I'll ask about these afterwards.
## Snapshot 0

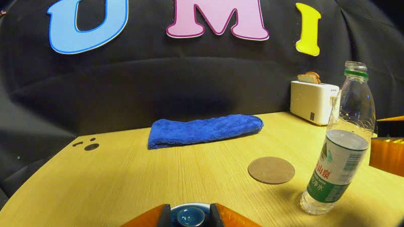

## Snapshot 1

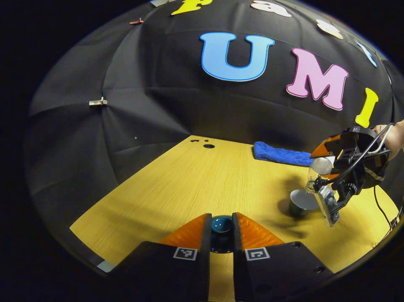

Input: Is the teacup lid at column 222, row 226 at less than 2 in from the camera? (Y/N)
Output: N
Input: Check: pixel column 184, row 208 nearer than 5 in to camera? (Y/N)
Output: N
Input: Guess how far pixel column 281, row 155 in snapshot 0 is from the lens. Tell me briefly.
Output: Roughly 13.2 in.
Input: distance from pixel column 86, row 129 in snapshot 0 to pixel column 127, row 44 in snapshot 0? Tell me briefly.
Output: Approximately 15.2 in.
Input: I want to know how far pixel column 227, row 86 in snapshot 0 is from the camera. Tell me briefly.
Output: Looks like 22.4 in.
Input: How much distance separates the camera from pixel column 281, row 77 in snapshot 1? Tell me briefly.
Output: That's 17.1 in.
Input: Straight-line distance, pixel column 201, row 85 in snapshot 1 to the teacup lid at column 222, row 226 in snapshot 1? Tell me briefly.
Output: approx 24.6 in
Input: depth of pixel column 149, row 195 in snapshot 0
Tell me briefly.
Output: Estimated at 8.9 in.
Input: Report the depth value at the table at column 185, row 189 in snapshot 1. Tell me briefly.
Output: Depth: 12.6 in.
